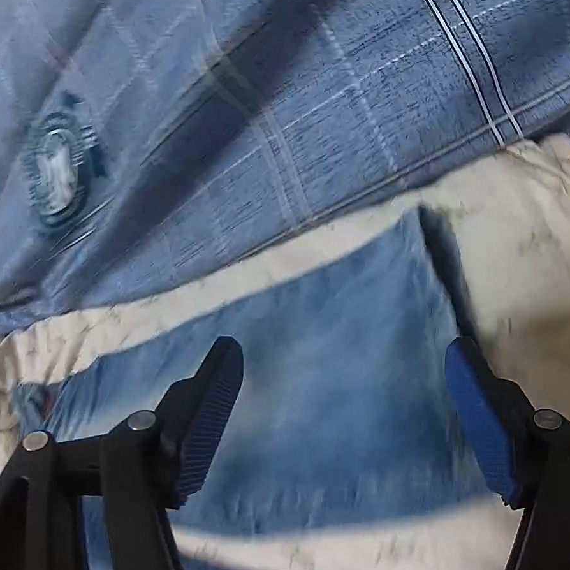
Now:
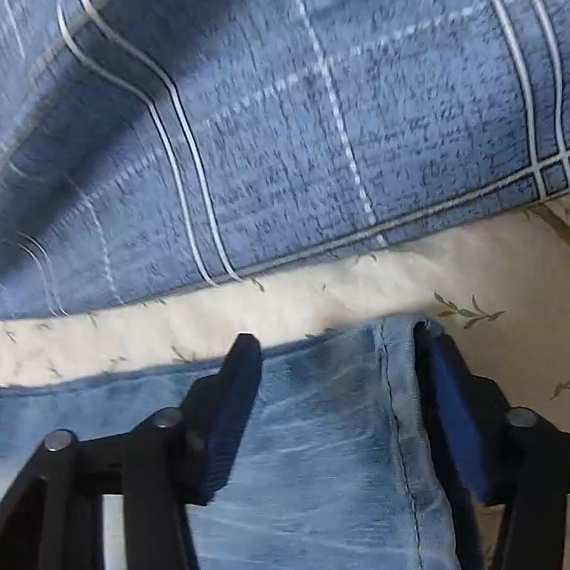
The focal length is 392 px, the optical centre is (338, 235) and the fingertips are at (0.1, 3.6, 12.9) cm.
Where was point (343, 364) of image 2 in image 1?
[381, 265]
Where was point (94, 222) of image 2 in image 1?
[208, 203]
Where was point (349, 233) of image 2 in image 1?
[383, 178]
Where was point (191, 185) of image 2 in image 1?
[283, 164]
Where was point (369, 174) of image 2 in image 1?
[389, 140]
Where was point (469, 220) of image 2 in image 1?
[457, 164]
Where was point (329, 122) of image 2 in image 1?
[364, 114]
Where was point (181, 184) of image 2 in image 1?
[276, 165]
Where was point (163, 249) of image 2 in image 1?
[264, 210]
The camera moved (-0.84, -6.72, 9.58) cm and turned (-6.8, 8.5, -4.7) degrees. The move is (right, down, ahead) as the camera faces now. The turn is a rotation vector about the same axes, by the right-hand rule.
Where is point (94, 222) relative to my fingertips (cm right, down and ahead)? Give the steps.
In image 1: (208, 203)
Lens distortion: significant, but it mostly cancels in the depth
With the camera's turn undone = (208, 203) rotated by (6.8, -8.5, 4.7) degrees = (142, 138)
Disparity in y = 138 − 222 = -84 px
Pixels from centre = 138 − 235 = -97 px
Depth = (focal length × move down − pixels from centre × move ahead) / disparity = (392 × (-6.72) − (-97) × 9.58) / (-84) = (-2634.24 − (-929.26)) / (-84) = -1704.98 / (-84) = 20.3 cm
Right of the camera ≈ -14.7 cm
Down from the camera ≈ -0.8 cm
Offset = (right, down, depth) − fingertips = (-14.7, -0.8, 20.3) − (0.1, 3.6, 12.9) = (-14.8, -4.4, 7.4) cm
Between the fingers? no
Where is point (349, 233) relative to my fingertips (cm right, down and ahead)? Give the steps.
In image 1: (383, 178)
Lens distortion: small
With the camera's turn undone = (383, 178) rotated by (6.8, -8.5, 4.7) degrees = (332, 132)
Disparity in y = 132 − 233 = -101 px
Pixels from centre = 132 − 235 = -103 px
Depth = (focal length × move down − pixels from centre × move ahead) / disparity = (392 × (-6.72) − (-103) × 9.58) / (-101) = (-2634.24 − (-986.74)) / (-101) = -1647.5 / (-101) = 16.3 cm
Right of the camera = (x − centre x) × depth / focal length = (349 − 338) × 16.3 / 392 = 0.5 cm
Down from the camera = (y − centre y) × depth / focal length = (233 − 235) × 16.3 / 392 = -0.1 cm
Offset = (right, down, depth) − fingertips = (0.5, -0.1, 16.3) − (0.1, 3.6, 12.9) = (0.4, -3.7, 3.4) cm
Between the fingers? no
